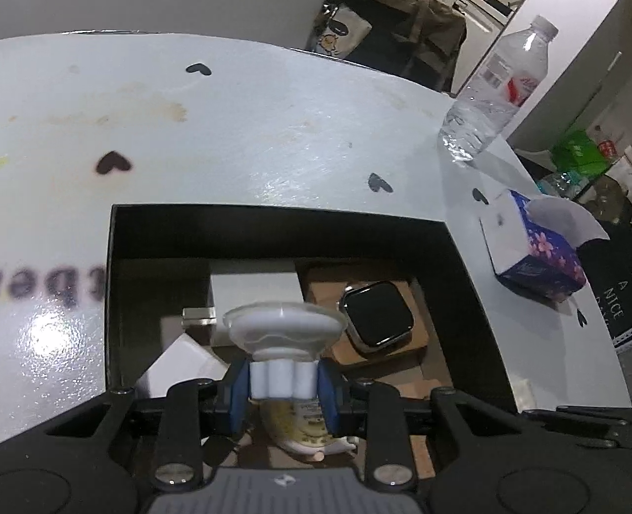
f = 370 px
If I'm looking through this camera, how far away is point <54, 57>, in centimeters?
28.2
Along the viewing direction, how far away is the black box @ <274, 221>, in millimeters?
188
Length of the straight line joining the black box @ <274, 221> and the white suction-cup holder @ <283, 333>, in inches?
2.7
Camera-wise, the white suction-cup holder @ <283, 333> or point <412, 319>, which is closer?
white suction-cup holder @ <283, 333>
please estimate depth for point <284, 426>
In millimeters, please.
170
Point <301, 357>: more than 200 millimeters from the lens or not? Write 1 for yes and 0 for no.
0
